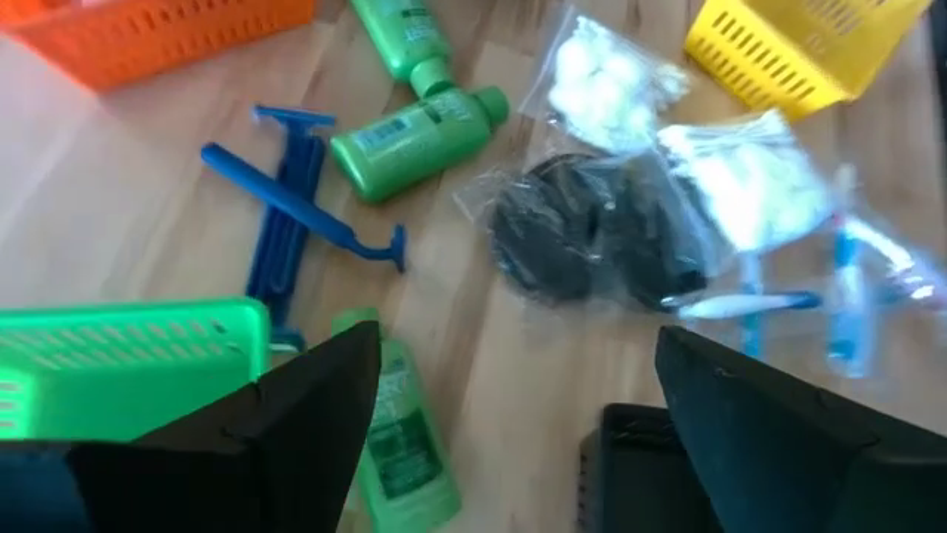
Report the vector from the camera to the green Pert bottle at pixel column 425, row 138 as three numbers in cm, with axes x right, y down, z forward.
(-2.7, -6.9, 25.1)
